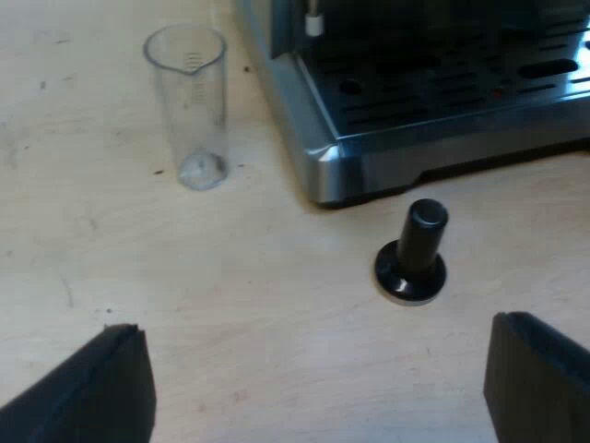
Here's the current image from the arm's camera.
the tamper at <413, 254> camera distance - 14.2 inches
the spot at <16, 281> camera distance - 15.0 inches
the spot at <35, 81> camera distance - 20.4 inches
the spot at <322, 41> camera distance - 17.9 inches
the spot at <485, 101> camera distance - 17.0 inches
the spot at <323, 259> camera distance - 15.8 inches
